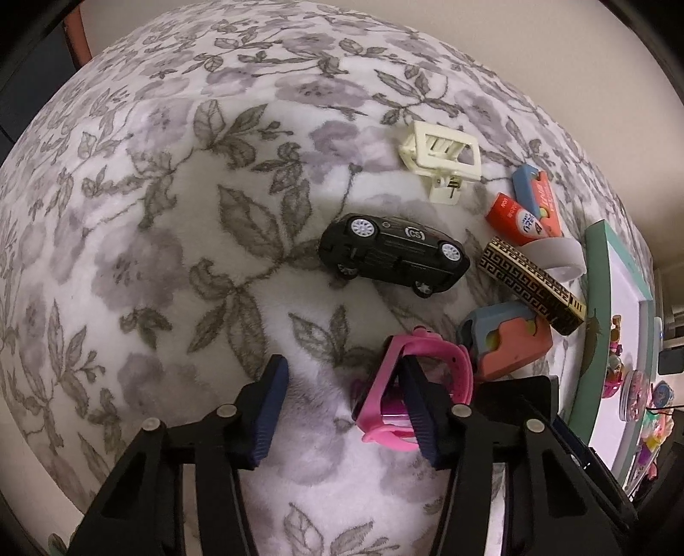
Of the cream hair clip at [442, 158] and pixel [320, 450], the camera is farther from the cream hair clip at [442, 158].
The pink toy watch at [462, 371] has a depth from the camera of 11.8 cm.
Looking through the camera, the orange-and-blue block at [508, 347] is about 12.2 cm away.
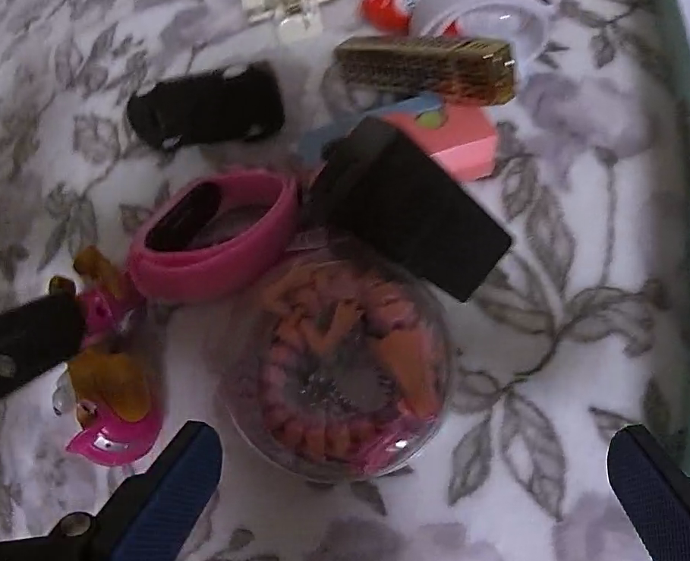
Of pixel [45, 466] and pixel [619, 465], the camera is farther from pixel [45, 466].
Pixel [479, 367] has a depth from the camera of 14.7 cm.
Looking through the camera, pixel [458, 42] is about 14.5 cm away.
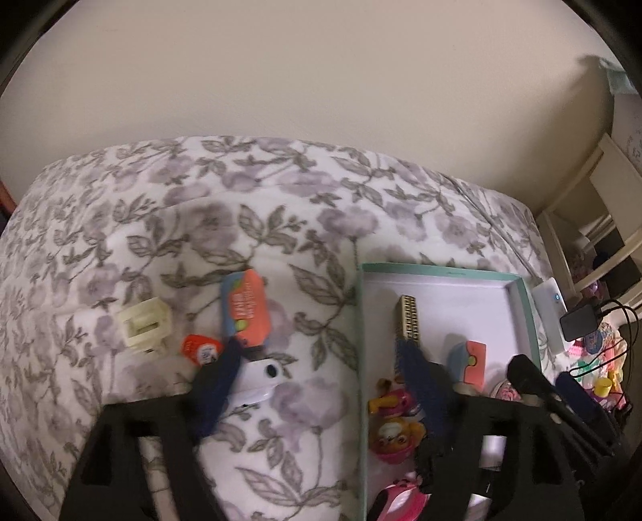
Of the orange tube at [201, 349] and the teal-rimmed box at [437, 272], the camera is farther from the teal-rimmed box.
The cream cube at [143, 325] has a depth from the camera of 17.3 cm.
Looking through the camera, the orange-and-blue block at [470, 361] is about 19.4 cm away.
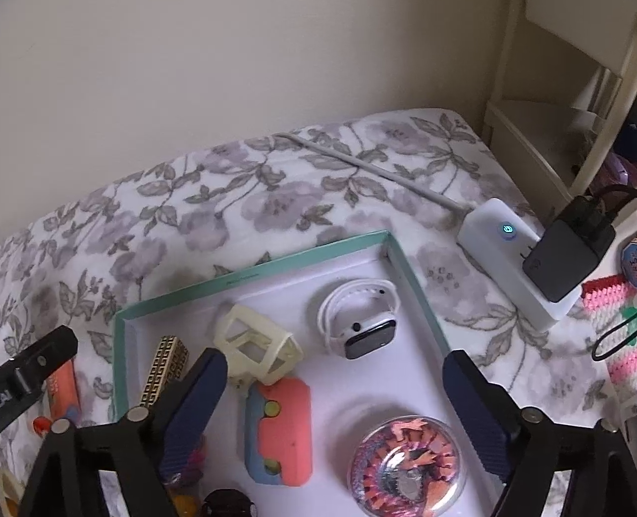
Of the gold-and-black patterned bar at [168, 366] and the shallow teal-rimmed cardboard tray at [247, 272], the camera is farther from the shallow teal-rimmed cardboard tray.
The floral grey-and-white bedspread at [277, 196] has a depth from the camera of 28.4 cm.
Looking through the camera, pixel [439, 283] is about 22.3 cm away.
